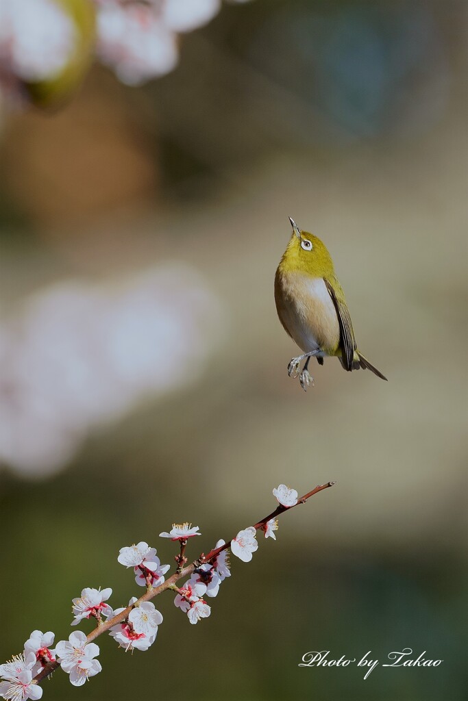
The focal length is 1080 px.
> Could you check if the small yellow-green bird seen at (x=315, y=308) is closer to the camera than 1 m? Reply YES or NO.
YES
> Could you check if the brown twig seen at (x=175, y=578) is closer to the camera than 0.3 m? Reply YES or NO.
NO
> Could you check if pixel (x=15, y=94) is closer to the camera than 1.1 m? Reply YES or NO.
YES
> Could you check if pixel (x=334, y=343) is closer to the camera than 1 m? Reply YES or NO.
YES
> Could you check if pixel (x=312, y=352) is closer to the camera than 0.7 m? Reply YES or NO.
YES
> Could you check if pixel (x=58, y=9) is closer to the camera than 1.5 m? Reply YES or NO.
YES
